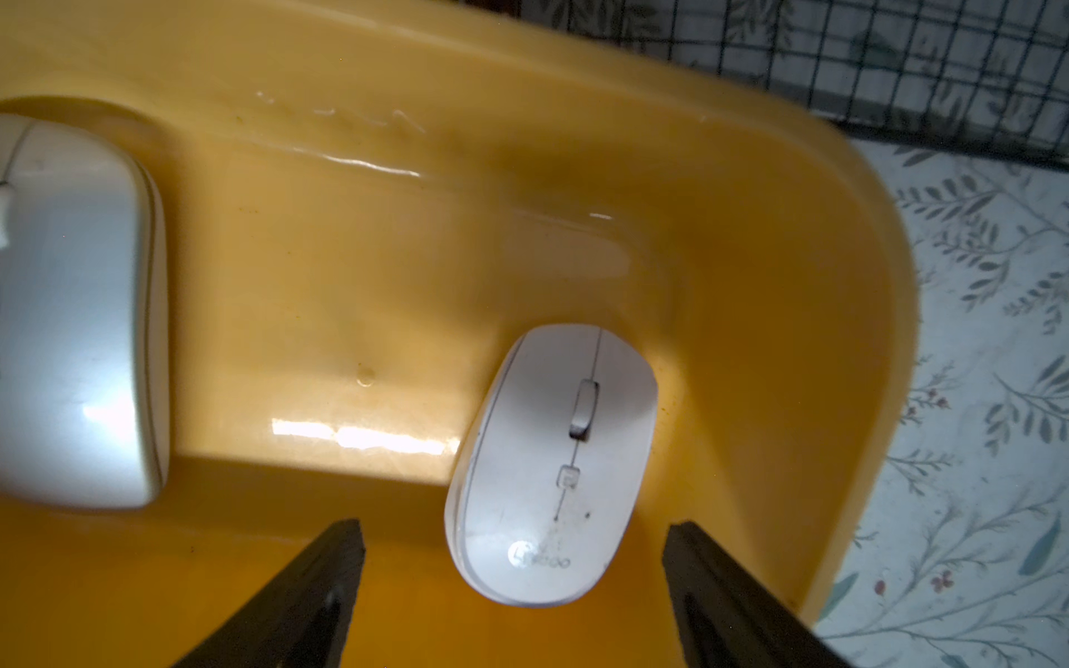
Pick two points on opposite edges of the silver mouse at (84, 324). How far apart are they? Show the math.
Actual size ≈ 10.2 cm
Edges: (84, 132), (84, 509)
Size in pixels = 509 − 132 = 377 px
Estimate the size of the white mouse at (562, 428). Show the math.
Actual size ≈ 9.3 cm
Edges: (506, 604), (595, 326)
Size in pixels = √((595 − 506)² + (604 − 326)²) = 292 px
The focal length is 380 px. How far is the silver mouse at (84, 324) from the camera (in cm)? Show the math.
Depth = focal length × actual size ÷ size in pixels = 380 × 10.2 ÷ 377 = 10.3 cm
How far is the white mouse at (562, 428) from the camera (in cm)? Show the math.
Depth = focal length × actual size ÷ size in pixels = 380 × 9.3 ÷ 292 = 12.1 cm
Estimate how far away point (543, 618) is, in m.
0.136
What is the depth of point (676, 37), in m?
0.118
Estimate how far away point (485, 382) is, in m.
0.137
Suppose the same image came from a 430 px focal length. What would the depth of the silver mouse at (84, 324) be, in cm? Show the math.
Depth = focal length × actual size ÷ size in pixels = 430 × 10.2 ÷ 377 = 11.6 cm
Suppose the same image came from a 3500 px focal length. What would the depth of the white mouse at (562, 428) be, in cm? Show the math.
Depth = focal length × actual size ÷ size in pixels = 3500 × 9.3 ÷ 292 = 111.5 cm
